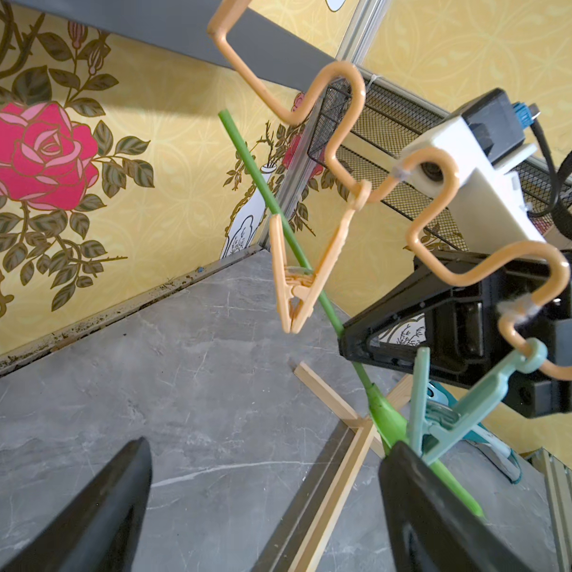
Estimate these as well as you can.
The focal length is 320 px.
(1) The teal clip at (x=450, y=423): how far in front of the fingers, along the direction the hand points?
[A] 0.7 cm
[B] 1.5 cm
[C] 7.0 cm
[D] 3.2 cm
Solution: [D] 3.2 cm
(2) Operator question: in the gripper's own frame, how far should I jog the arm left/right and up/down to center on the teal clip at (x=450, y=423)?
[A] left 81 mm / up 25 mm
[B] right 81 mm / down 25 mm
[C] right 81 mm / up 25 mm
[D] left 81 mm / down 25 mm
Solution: [B] right 81 mm / down 25 mm
